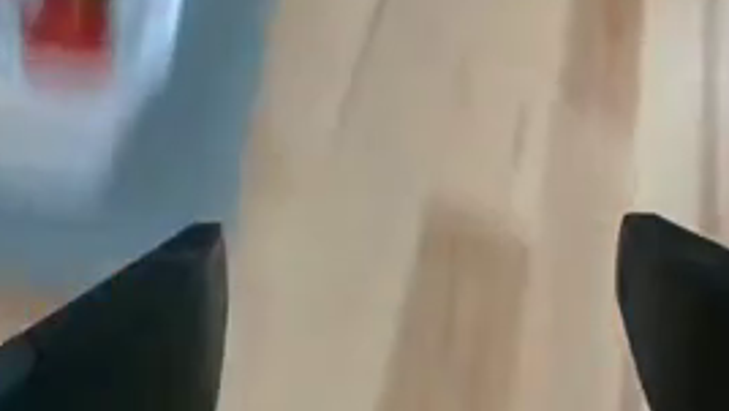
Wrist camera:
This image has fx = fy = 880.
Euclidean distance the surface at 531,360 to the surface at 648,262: 247 millimetres.
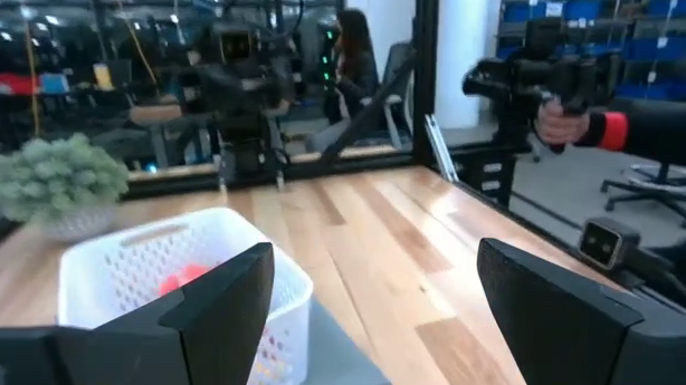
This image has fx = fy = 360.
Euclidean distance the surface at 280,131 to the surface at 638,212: 2814 millimetres.
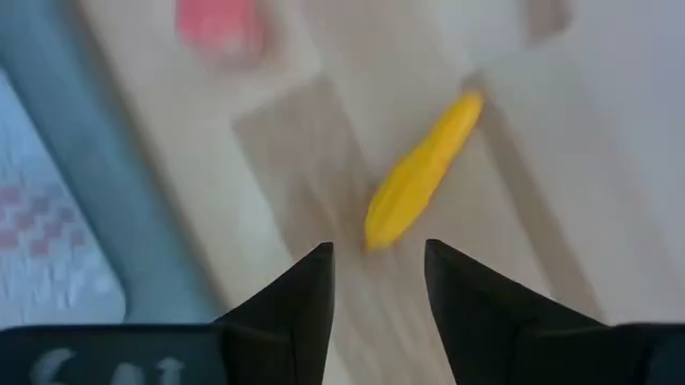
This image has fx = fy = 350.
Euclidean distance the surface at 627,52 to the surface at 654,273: 80 millimetres.
